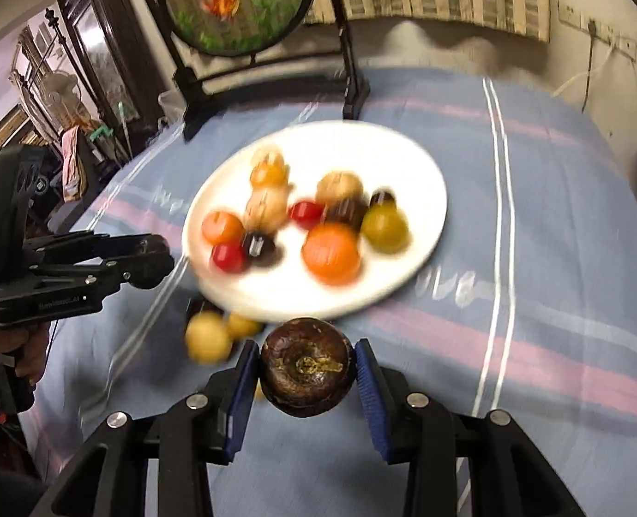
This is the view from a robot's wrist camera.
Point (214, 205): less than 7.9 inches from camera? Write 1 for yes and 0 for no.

0

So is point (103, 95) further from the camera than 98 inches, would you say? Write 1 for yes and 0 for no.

0

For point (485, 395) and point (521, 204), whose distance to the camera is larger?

Point (521, 204)

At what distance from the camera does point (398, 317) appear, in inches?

Approximately 7.9 inches

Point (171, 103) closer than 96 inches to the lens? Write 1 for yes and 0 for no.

1

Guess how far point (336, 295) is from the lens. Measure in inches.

Approximately 8.4 inches

